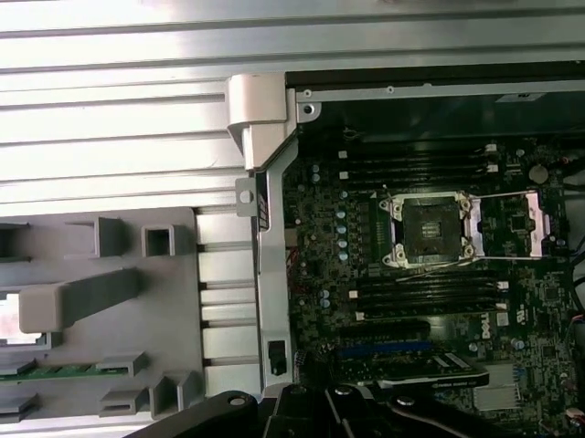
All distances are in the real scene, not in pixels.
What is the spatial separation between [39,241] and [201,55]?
25.8 cm

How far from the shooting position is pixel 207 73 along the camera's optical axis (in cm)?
38.5

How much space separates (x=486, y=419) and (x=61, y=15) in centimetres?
61.1

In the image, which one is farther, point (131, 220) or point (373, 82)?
point (131, 220)

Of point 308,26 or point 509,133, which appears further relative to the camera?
point 308,26

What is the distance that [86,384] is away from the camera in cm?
36.7

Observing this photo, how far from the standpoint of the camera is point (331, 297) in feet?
1.18

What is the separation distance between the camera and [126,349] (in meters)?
0.37

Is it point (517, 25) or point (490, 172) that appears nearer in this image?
point (490, 172)

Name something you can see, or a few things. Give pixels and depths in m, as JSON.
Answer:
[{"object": "socket", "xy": [430, 233], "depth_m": 0.363}, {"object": "green memory stick", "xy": [37, 369], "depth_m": 0.359}]

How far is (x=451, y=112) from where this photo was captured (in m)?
0.27

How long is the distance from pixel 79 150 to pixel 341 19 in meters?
0.31

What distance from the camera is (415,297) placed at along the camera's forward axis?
0.36 metres

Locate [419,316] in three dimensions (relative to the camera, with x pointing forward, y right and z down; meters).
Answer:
(0.361, 0.128, 0.092)

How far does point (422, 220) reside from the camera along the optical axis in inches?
14.28

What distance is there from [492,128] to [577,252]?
14.8cm

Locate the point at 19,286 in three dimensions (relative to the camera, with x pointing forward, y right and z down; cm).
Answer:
(36.1, -27.4, 6.3)

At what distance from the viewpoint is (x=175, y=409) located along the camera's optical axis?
0.34 metres
